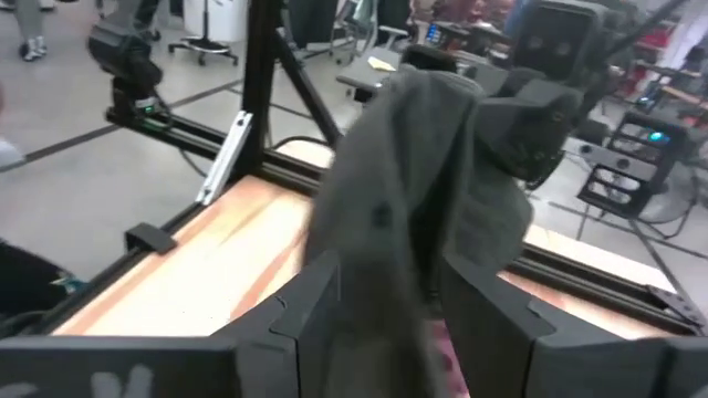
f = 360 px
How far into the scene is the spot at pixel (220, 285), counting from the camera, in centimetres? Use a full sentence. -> The z-distance from the camera to the spot at pixel (220, 285) is 40.9 cm.
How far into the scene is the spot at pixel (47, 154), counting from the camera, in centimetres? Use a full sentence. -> The z-distance from the camera to the spot at pixel (47, 154) is 183.5 cm.
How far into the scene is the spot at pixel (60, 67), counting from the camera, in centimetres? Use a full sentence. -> The z-distance from the camera to the spot at pixel (60, 67) is 268.4 cm.
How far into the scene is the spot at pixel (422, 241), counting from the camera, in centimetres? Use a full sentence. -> The z-distance from the camera to the spot at pixel (422, 241) is 15.3 cm.
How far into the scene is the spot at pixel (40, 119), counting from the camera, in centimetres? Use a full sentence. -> The z-distance from the camera to the spot at pixel (40, 119) is 207.1 cm.
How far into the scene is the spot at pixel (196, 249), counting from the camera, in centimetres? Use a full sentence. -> The z-distance from the camera to the spot at pixel (196, 249) is 44.4 cm.
